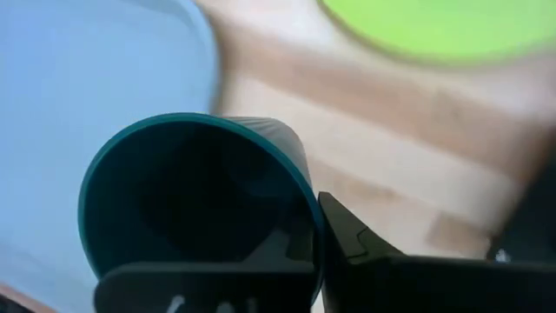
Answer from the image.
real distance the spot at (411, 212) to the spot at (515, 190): 8 centimeters
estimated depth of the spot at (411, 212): 25 centimeters
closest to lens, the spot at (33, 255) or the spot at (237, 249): the spot at (237, 249)
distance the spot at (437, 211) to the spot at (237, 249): 19 centimeters
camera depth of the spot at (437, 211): 25 centimeters
